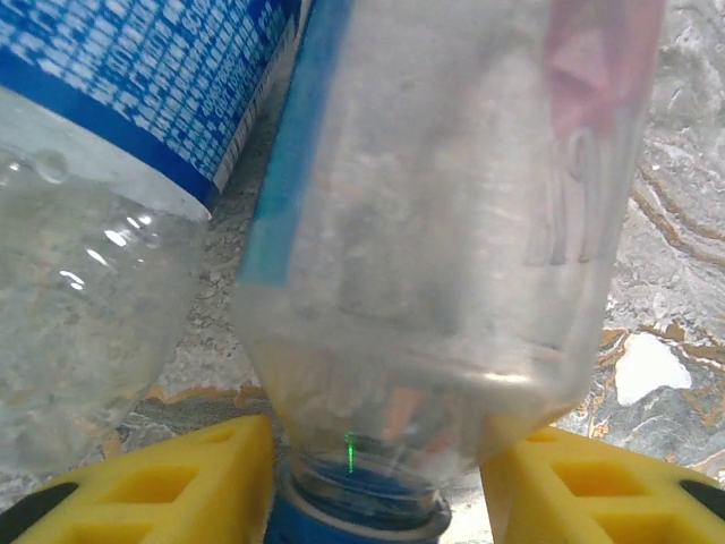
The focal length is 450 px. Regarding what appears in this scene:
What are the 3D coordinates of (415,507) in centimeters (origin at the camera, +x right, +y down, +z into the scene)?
(0.8, 3.9, 7.3)

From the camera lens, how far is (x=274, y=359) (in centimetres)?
9.3

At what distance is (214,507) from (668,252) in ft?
0.399

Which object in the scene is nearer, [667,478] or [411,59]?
[667,478]

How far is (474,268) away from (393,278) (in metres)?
0.018

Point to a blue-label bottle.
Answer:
[102, 169]

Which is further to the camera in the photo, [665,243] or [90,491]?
[665,243]

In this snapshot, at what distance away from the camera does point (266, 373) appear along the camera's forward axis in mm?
97

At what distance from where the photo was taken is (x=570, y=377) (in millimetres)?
107

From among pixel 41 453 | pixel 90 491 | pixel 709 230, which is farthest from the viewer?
pixel 709 230

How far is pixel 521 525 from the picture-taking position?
0.068 metres

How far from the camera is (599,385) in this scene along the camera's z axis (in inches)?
4.46

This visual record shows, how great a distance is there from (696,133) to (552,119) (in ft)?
0.137

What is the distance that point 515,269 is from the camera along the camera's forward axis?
0.101 metres

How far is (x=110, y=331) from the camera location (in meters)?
0.100

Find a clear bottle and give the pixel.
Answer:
(453, 227)

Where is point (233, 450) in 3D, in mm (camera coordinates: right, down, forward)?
(-22, 30, 73)

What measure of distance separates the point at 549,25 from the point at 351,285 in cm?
8.6

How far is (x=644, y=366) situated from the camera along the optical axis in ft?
0.377
